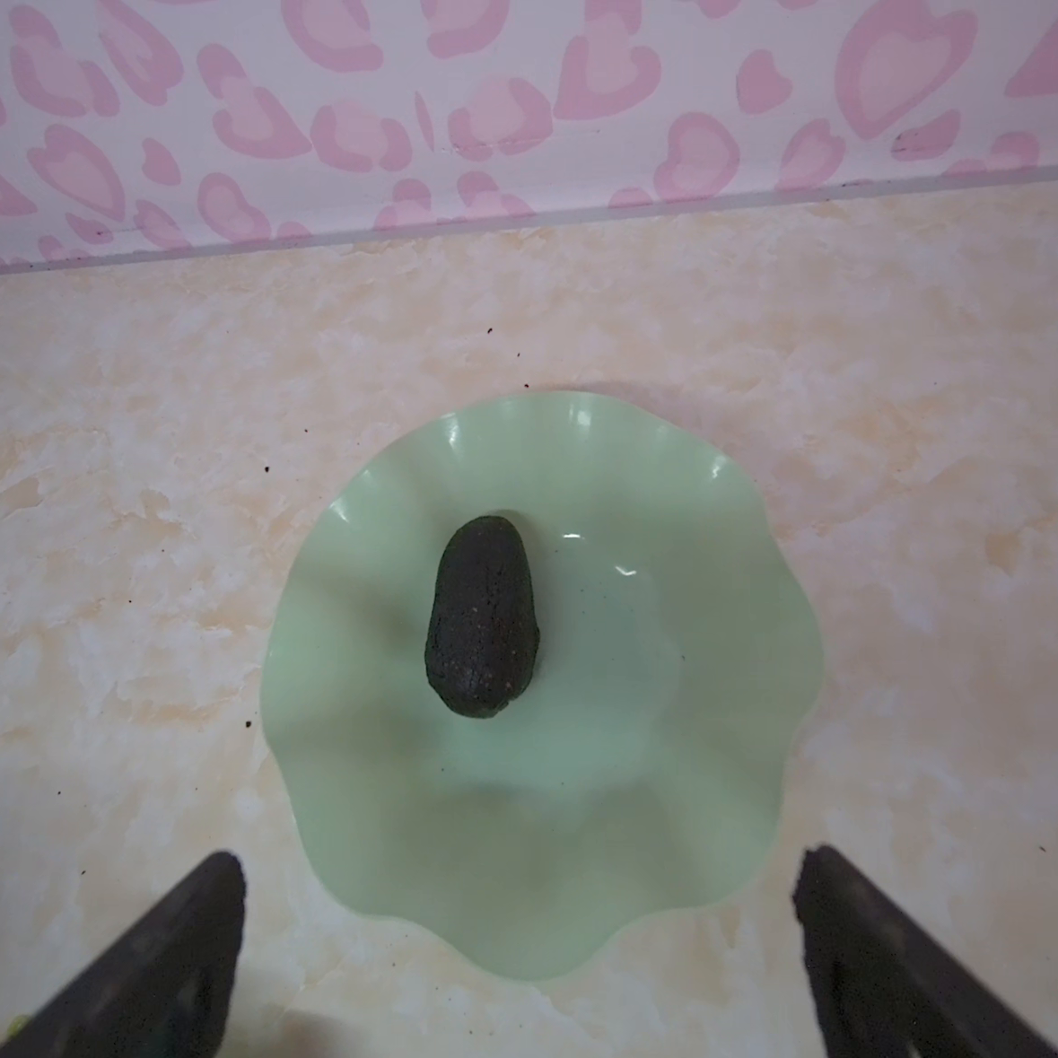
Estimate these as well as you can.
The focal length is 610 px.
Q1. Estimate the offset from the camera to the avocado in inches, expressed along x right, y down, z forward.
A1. -0.6, 1.7, 10.2

